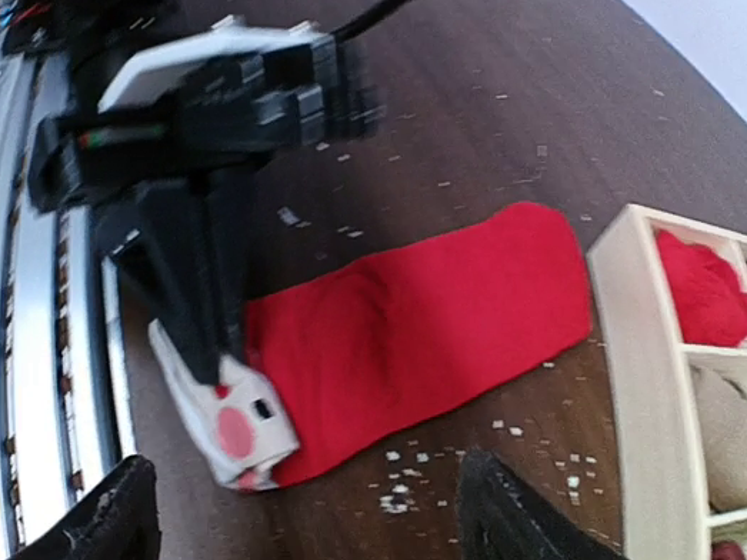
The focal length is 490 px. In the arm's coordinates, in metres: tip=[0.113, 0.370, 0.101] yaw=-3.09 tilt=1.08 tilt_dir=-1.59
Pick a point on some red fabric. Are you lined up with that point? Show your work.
Red fabric: pixel (379, 346)
Spot straight below the gripper: (281, 513)
Gap right in the image ~ 0.043 m
Gap up in the image ~ 0.072 m
Image right, in the arm's axes = (cos(yaw), sin(yaw)) = (cos(-3.09), sin(-3.09)) = (-0.999, -0.052)
Image up, in the arm's axes = (-sin(yaw), cos(yaw)) = (0.052, -0.999)
Move = gap right * image right + gap up * image up = 0.043 * (-0.999, -0.052) + 0.072 * (0.052, -0.999) = (-0.039, -0.074) m
Target = tip + move = (0.113, 0.370) + (-0.039, -0.074) = (0.074, 0.296) m
Distance to move = sqrt((-0.039)**2 + (-0.074)**2) = 0.084 m
Lined up (within 0.02 m)? 0.084 >= 0.02, so no
